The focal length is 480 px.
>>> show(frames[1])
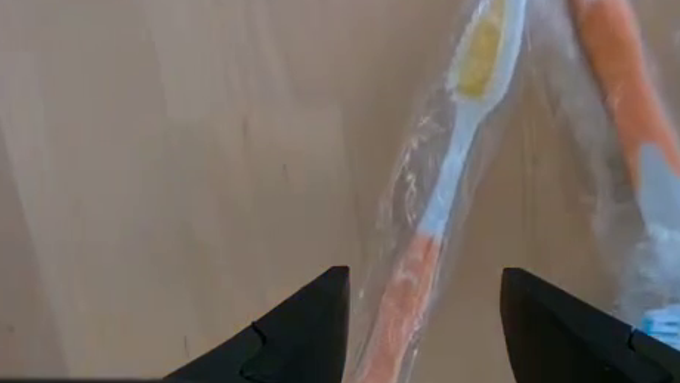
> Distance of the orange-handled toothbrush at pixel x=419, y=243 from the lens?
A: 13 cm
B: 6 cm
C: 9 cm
A
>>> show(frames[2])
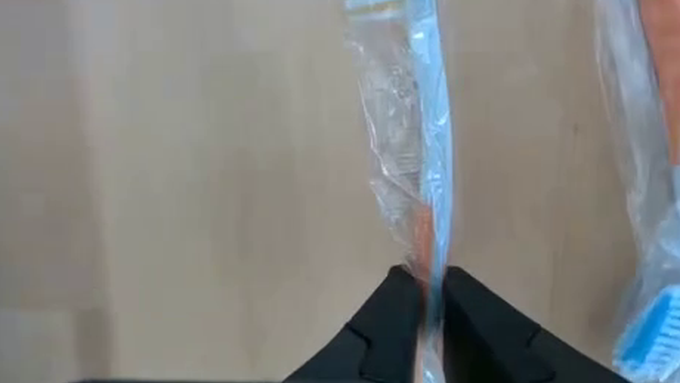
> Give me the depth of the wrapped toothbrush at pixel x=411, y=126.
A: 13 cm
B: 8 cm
A
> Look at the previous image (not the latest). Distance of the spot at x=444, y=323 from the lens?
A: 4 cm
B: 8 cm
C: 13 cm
C
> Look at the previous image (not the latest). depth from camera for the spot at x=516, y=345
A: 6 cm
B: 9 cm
B
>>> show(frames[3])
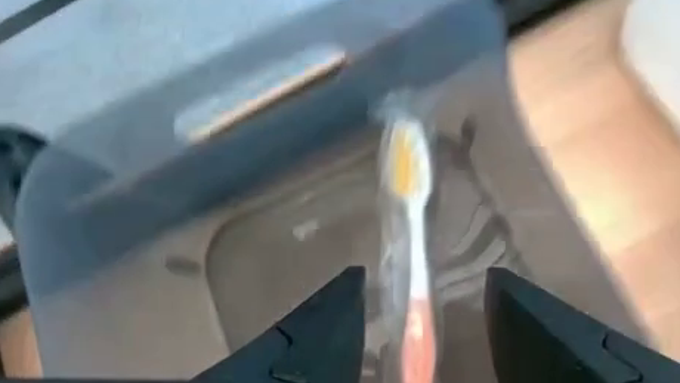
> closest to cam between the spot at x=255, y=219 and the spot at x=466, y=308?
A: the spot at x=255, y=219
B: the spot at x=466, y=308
B
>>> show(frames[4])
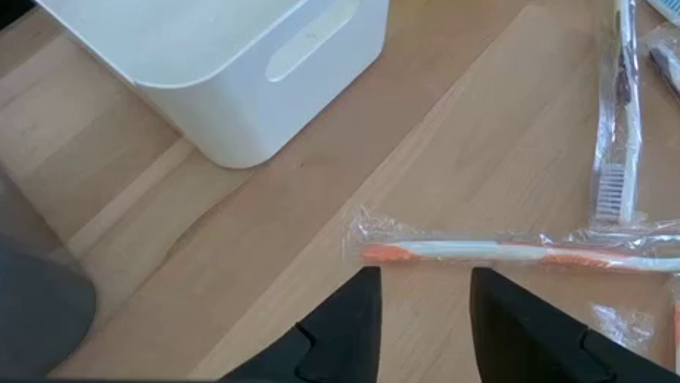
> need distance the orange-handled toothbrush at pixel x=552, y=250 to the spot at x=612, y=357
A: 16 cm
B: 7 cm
A
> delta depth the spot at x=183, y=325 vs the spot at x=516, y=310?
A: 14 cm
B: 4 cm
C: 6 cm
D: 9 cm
A
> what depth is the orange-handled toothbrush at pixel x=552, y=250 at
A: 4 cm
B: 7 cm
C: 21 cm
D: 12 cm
C
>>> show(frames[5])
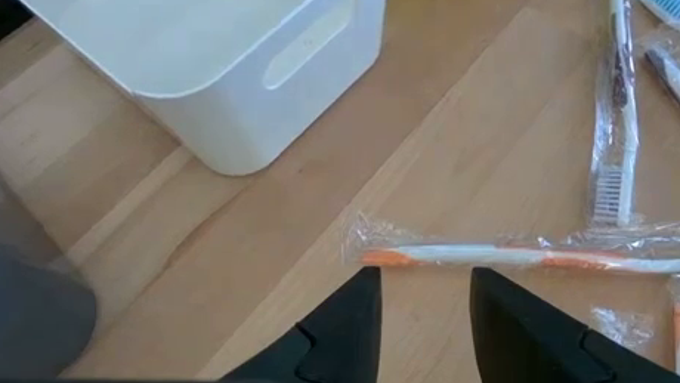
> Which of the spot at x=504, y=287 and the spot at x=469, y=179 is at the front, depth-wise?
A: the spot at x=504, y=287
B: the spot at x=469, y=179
A
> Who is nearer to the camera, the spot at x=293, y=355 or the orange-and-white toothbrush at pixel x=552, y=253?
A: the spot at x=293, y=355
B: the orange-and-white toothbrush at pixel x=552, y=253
A
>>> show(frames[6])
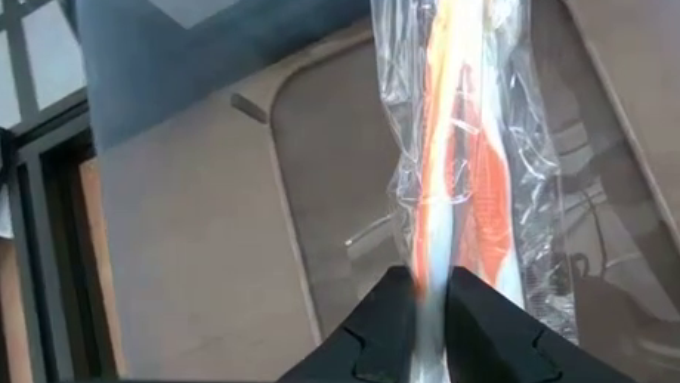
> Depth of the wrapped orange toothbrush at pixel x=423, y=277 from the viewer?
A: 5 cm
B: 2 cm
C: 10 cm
C
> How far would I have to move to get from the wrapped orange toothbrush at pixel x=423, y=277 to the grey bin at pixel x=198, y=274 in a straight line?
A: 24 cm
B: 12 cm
B
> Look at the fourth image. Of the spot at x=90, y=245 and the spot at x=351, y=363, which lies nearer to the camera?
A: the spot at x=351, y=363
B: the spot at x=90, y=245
A
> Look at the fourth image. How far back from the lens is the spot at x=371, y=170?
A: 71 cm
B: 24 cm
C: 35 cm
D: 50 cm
B
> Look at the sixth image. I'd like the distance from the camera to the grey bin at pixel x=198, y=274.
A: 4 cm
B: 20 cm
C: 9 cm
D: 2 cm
B
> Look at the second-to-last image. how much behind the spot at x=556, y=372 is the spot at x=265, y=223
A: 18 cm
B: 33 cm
A
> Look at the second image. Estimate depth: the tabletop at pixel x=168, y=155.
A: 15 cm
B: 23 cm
A
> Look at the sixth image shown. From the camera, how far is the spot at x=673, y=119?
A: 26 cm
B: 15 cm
B
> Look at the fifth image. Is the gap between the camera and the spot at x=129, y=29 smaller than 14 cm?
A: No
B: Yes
A
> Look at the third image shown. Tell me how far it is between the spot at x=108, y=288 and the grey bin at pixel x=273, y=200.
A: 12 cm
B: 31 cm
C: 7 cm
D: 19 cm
C
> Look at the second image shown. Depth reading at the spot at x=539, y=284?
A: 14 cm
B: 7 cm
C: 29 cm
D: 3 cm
A
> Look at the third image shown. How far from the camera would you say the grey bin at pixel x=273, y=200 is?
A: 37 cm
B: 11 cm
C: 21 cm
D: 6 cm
C
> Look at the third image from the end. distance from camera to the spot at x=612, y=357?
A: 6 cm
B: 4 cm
A
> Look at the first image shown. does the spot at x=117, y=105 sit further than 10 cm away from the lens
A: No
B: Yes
B
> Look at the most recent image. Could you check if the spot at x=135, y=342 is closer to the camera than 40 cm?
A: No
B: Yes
B
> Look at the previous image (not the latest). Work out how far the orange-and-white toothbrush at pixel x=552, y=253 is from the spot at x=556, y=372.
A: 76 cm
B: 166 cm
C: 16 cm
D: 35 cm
C
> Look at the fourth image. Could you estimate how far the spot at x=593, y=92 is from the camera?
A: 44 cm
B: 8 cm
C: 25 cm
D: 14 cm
C
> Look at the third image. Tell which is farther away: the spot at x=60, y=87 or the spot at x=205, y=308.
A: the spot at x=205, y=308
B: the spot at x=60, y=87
B
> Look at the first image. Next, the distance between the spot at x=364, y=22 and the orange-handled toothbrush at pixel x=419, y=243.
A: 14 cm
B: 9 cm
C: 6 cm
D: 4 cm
C
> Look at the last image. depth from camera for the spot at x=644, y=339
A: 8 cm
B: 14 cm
B
